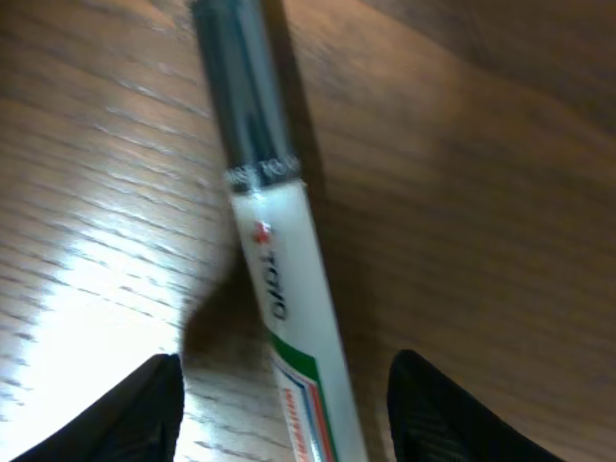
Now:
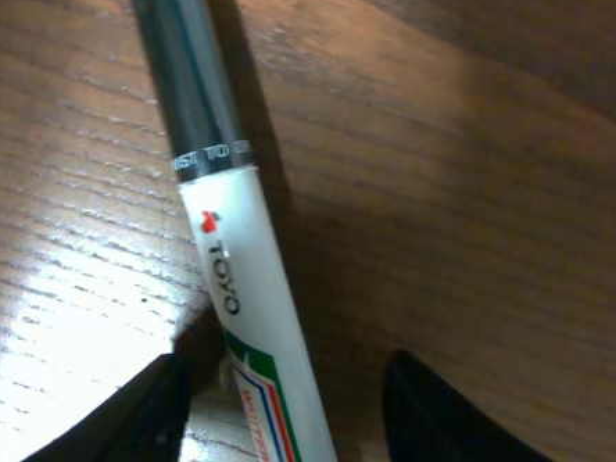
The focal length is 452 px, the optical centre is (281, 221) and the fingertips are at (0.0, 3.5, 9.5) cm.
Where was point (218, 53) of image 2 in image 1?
[275, 75]
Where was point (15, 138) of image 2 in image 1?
[69, 143]
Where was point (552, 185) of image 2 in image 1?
[570, 204]
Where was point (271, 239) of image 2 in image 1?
[316, 252]
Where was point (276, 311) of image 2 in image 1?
[319, 317]
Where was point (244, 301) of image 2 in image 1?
[291, 308]
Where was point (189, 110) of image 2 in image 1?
[245, 127]
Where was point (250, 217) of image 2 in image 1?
[299, 230]
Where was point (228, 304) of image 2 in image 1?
[275, 309]
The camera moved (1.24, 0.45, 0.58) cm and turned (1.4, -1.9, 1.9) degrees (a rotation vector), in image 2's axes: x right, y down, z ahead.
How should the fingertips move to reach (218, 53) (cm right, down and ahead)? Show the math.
Same point in image 1: (275, 75)
Lens distortion: small
With the camera's turn undone = (275, 75) rotated by (-1.4, 1.9, -1.9) degrees = (285, 87)
Shift in x = 285 - 218 = 67 px
Pixels from centre = 285 - 281 = 4 px
Depth = (focal length · move right - pixels from centre · move ahead) / shift = (452 · 1.24 - 4 · 0.58) / 67 = (560.48 - 2.32) / 67 = 558.16 / 67 = 8.3 cm
Right of the camera = (x - centre x) · depth / focal length = (218 - 281) · 8.3 / 452 = -1.2 cm
Down from the camera = (y - centre y) · depth / focal length = (53 - 221) · 8.3 / 452 = -3.1 cm
Offset = (right, down, depth) - fingertips = (-1.2, -3.1, 8.3) - (0.0, 3.5, 9.5) = (-1.2, -6.6, -1.2) cm
Between the fingers? no
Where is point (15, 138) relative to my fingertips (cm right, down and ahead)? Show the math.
Same point in image 1: (69, 143)
Lens distortion: small
With the camera's turn undone = (69, 143) rotated by (-1.4, 1.9, -1.9) degrees = (86, 162)
Shift in x = 86 - 15 = 71 px
Pixels from centre = 86 - 281 = -195 px
Depth = (focal length · move right - pixels from centre · move ahead) / shift = (452 · 1.24 - (-195) · 0.58) / 71 = (560.48 - (-113.1)) / 71 = 673.58 / 71 = 9.5 cm
Right of the camera = (x - centre x) · depth / focal length = (15 - 281) · 9.5 / 452 = -5.6 cm
Down from the camera = (y - centre y) · depth / focal length = (138 - 221) · 9.5 / 452 = -1.7 cm
Offset = (right, down, depth) - fingertips = (-5.6, -1.7, 9.5) - (0.0, 3.5, 9.5) = (-5.6, -5.2, 0.0) cm
Between the fingers? no
